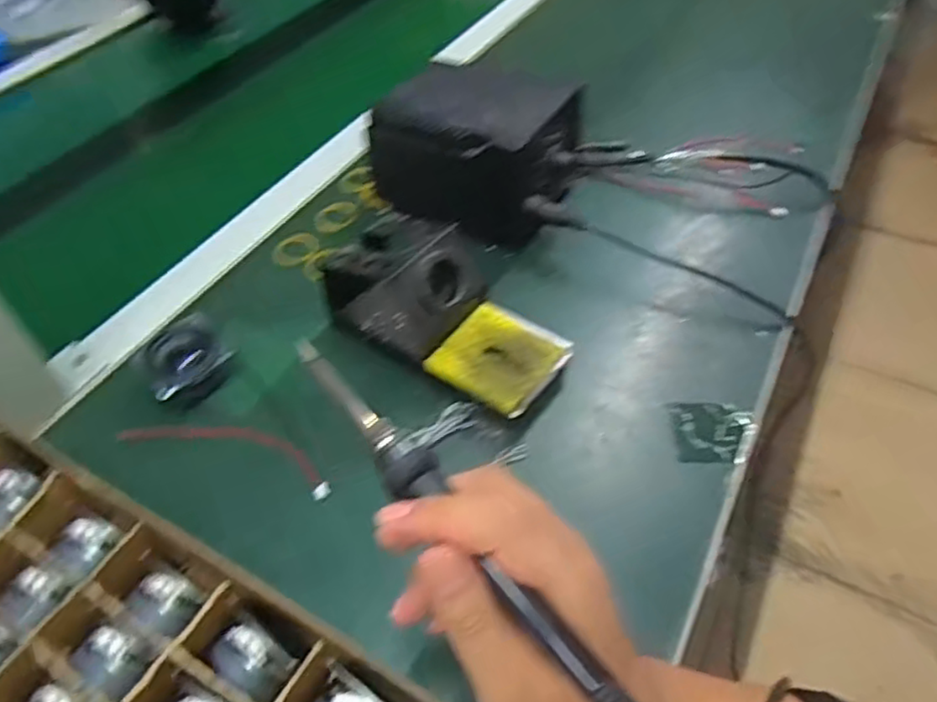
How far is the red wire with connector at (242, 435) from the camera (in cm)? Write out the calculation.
Opposite edges: (125, 430), (330, 493)
Real span ≈ 13.3 cm
Span in pixels = √((330 − 125)² + (493 − 430)²) = 214 px
Focal length ≈ 670 px
Distance = focal length × real span ÷ span in pixels = 670 × 13.3 ÷ 214 = 41.6 cm
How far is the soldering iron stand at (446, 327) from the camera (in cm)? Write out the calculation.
Opposite edges: (360, 236), (531, 404)
Real span ≈ 15.8 cm
Span in pixels = √((531 − 360)² + (404 − 236)²) = 240 px
Distance = focal length × real span ÷ span in pixels = 670 × 15.8 ÷ 240 = 44.1 cm
